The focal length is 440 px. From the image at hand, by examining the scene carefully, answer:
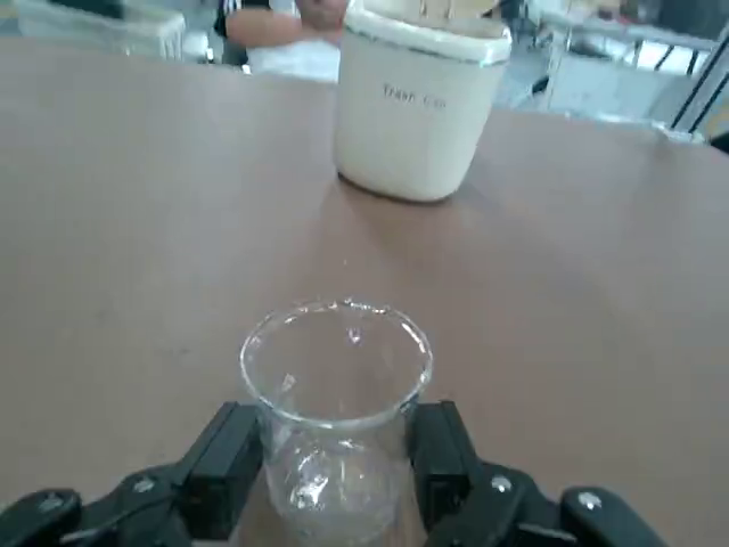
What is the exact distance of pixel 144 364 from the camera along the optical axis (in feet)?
0.722

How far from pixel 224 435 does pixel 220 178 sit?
0.965 feet

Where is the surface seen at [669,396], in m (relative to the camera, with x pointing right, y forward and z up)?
(0.181, 0.262, -0.071)

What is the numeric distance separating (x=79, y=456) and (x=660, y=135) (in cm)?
83.7

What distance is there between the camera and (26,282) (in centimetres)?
24.9

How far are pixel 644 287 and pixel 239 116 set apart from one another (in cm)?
42.3

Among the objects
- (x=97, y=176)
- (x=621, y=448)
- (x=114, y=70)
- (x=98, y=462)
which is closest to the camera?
(x=98, y=462)

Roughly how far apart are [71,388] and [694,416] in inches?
13.07

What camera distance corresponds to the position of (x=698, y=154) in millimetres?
651

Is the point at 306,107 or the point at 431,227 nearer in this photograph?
the point at 431,227

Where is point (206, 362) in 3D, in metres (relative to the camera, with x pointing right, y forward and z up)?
(-0.083, 0.227, -0.044)

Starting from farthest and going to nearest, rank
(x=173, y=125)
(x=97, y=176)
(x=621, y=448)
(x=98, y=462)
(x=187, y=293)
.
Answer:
(x=173, y=125) → (x=97, y=176) → (x=187, y=293) → (x=621, y=448) → (x=98, y=462)

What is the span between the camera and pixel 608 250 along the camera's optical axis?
1.263 feet

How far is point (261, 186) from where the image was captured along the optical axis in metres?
0.372

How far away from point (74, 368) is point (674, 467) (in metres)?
0.304

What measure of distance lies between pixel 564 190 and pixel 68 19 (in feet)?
5.354

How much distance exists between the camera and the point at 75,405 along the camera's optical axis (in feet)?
0.649

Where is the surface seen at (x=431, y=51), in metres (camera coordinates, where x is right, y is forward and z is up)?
(0.043, 0.301, 0.156)

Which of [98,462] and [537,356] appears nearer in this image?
[98,462]

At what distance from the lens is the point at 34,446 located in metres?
0.182

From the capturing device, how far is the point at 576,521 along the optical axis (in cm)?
8.8

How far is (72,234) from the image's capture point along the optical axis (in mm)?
286

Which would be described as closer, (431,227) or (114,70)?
(431,227)
